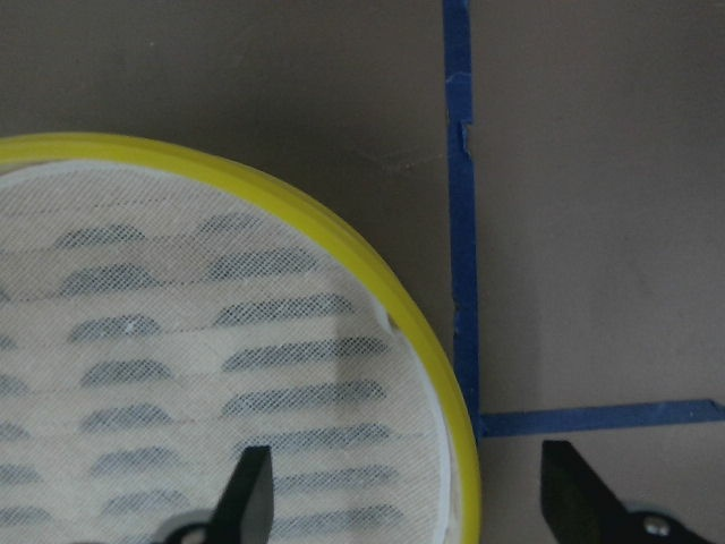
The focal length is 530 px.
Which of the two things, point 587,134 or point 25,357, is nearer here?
point 25,357

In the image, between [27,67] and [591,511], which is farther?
[27,67]

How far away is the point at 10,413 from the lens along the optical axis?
0.178 m

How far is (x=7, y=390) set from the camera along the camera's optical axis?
0.177 metres

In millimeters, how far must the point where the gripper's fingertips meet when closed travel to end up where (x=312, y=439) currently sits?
38

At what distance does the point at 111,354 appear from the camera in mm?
177

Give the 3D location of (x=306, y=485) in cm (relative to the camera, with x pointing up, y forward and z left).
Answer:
(-7.5, 18.6, 2.1)

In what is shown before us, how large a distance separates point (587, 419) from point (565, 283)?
57 millimetres

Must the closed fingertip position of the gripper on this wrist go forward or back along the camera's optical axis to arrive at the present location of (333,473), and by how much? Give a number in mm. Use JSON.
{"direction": "forward", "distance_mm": 26}

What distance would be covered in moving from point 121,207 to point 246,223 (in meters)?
0.040

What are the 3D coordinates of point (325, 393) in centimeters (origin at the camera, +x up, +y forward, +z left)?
(-4.2, 18.2, 1.4)

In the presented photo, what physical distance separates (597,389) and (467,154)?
10.8 centimetres

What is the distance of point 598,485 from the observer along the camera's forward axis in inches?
4.81

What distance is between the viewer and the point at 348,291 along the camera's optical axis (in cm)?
17.4

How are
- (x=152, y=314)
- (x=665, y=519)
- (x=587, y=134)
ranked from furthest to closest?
(x=587, y=134) → (x=152, y=314) → (x=665, y=519)

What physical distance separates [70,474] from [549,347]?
182 mm

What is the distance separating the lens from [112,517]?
7.26 inches

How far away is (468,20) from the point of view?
192mm

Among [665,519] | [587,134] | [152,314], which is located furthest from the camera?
[587,134]

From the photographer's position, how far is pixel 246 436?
0.183 m

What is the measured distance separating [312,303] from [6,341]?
0.103 metres

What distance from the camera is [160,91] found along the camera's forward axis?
0.626ft

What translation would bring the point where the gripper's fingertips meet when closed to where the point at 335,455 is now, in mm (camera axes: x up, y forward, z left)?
(-7, 25, 22)

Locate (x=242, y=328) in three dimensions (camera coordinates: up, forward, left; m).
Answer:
(-0.019, 0.177, 0.041)

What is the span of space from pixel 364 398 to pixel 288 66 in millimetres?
122

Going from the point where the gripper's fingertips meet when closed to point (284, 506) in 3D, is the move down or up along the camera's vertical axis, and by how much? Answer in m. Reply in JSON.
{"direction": "down", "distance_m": 0.025}

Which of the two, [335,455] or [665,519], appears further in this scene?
[335,455]
